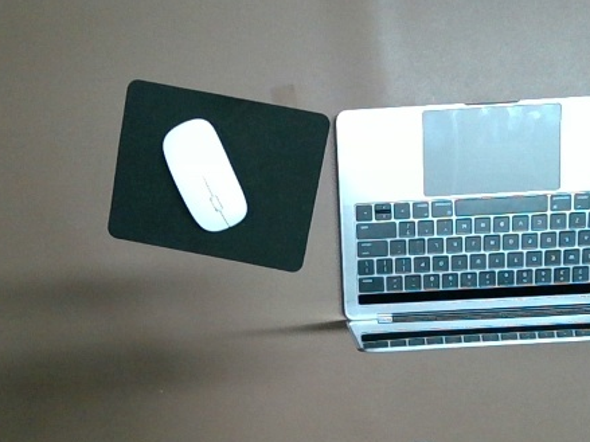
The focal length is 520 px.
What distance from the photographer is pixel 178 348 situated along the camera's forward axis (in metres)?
0.547

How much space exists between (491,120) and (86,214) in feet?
1.371

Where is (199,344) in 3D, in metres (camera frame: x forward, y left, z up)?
(0.546, 0.102, -0.132)

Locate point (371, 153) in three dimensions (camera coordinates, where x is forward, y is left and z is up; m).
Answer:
(0.521, -0.075, 0.065)

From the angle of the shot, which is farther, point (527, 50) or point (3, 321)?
point (3, 321)

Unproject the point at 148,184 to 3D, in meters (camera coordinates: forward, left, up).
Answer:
(0.535, 0.150, 0.036)

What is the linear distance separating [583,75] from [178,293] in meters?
0.458

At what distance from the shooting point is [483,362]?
1.764 feet

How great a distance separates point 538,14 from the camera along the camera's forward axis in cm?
51.3

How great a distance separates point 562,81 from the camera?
516 mm

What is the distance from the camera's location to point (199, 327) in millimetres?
544

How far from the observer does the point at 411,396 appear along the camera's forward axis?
0.543 metres

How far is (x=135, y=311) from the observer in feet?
1.789

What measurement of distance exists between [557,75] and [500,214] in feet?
0.469

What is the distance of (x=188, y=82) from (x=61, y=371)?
337 mm

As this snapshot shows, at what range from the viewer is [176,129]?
0.515 metres

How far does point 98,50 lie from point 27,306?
0.278 m

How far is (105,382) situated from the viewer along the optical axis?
0.551m

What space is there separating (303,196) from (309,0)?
0.619 feet
